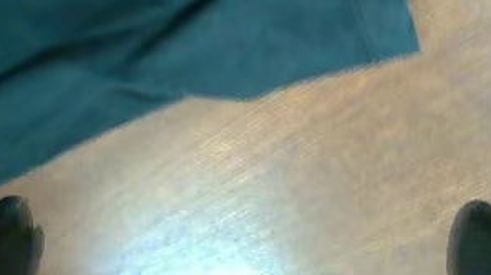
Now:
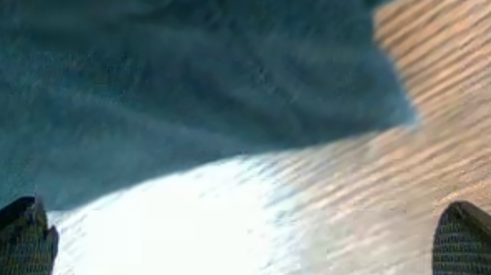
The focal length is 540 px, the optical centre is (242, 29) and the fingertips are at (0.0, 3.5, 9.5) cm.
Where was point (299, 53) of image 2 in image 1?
[382, 12]
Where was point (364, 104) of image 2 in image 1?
[404, 41]
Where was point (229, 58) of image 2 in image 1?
[349, 15]
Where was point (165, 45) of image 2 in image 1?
[319, 8]
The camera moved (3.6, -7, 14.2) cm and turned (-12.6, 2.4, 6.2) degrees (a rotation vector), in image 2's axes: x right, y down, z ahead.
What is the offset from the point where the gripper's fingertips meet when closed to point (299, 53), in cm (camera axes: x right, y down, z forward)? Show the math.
Same point in image 1: (382, 12)
Lens distortion: small
With the camera's turn undone = (382, 12) rotated by (12.6, -2.4, -6.2) degrees = (353, -123)
Shift in y = -123 - 53 = -176 px
Pixels from centre = -123 - 29 = -152 px
Depth = (focal length * move down - pixels from centre * move ahead) / shift = (540 * (-7) - (-152) * 14.2) / (-176) = (-3780 - (-2158.4)) / (-176) = -1621.6 / (-176) = 9.2 cm
Right of the camera = (x - centre x) * depth / focal length = (299 - 242) * 9.2 / 540 = 1.0 cm
Down from the camera = (y - centre y) * depth / focal length = (53 - 29) * 9.2 / 540 = 0.4 cm
Offset = (right, down, depth) - fingertips = (1.0, 0.4, 9.2) - (0.0, 3.5, 9.5) = (1.0, -3.1, -0.3) cm
Would the fingertips close on that exact spot? no
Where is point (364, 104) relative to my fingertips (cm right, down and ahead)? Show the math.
Same point in image 1: (404, 41)
Lens distortion: small
With the camera's turn undone = (404, 41) rotated by (12.6, -2.4, -6.2) degrees = (377, -95)
Shift in y = -95 - 104 = -199 px
Pixels from centre = -95 - 29 = -124 px
Depth = (focal length * move down - pixels from centre * move ahead) / shift = (540 * (-7) - (-124) * 14.2) / (-199) = (-3780 - (-1760.8)) / (-199) = -2019.2 / (-199) = 10.1 cm
Right of the camera = (x - centre x) * depth / focal length = (364 - 242) * 10.1 / 540 = 2.3 cm
Down from the camera = (y - centre y) * depth / focal length = (104 - 29) * 10.1 / 540 = 1.4 cm
Offset = (right, down, depth) - fingertips = (2.3, 1.4, 10.1) - (0.0, 3.5, 9.5) = (2.3, -2.1, 0.6) cm
Would the fingertips close on that exact spot? no
